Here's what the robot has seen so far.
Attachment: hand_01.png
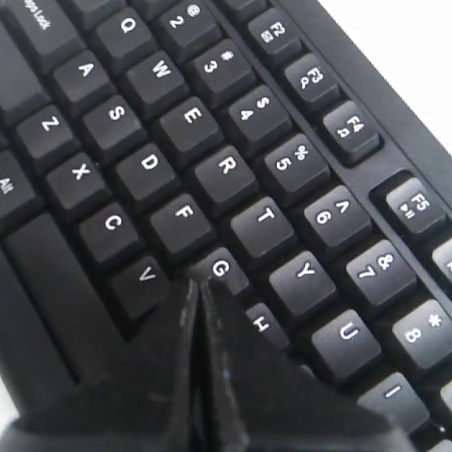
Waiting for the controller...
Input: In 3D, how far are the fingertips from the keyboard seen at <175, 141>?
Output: 5.7 cm
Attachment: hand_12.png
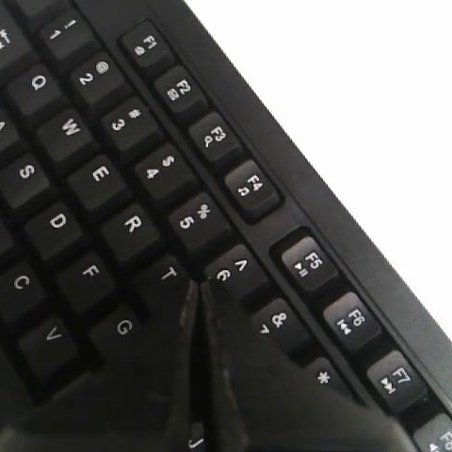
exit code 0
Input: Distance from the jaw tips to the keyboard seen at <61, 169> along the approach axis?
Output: 4.1 cm
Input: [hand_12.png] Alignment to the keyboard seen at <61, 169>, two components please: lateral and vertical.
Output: 4.2 cm left / 3.3 cm up
